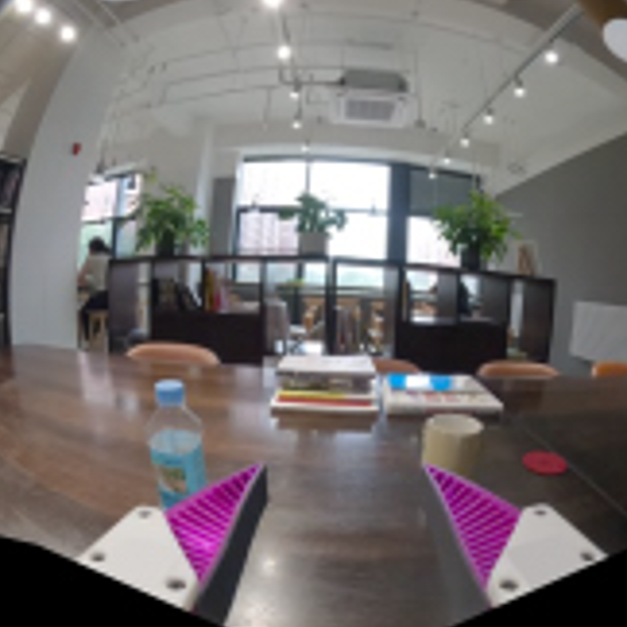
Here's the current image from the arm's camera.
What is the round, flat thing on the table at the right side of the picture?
A red disc, possibly a coaster
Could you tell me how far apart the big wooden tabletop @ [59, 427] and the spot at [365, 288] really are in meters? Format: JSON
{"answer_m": 6.16}
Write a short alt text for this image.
A two-fingered gripper over a wooden table in a bright, plant-filled room.
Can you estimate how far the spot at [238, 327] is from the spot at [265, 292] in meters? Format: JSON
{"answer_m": 0.25}
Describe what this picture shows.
A gripper with magenta-lined fingers is held over a dark wooden table with a bottle, a cup, a red disc and stacks of books, in a bright room with potted plants on low shelves and large windows behind.
